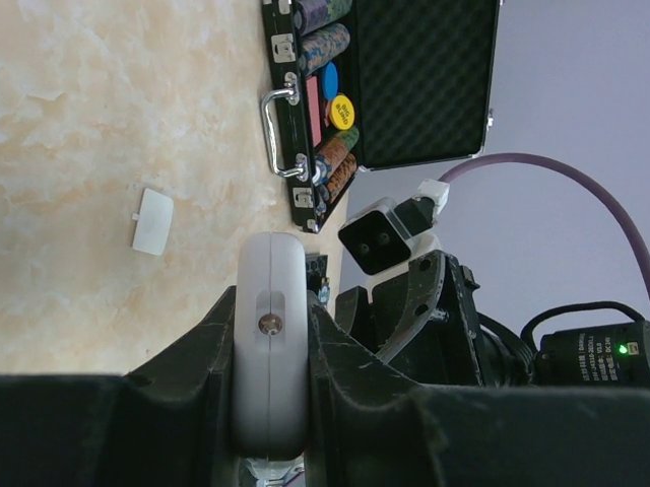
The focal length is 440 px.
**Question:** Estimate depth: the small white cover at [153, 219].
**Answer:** 352 millimeters.

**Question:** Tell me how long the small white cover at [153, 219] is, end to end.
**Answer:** 50 millimeters.

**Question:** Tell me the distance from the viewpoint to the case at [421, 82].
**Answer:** 680 millimeters.

